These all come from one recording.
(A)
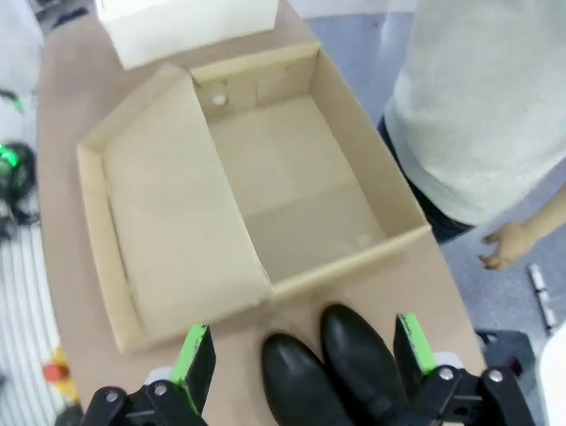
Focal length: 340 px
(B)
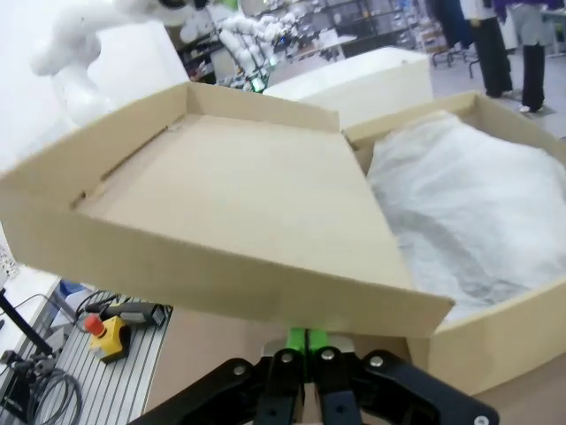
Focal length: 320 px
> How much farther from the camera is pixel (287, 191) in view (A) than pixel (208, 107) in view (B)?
12 centimeters
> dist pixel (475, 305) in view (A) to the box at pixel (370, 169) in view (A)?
128 centimeters
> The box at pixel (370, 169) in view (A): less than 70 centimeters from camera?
yes
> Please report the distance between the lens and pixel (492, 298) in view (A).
140 centimeters
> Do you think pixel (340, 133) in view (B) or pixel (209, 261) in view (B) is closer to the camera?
pixel (209, 261) in view (B)
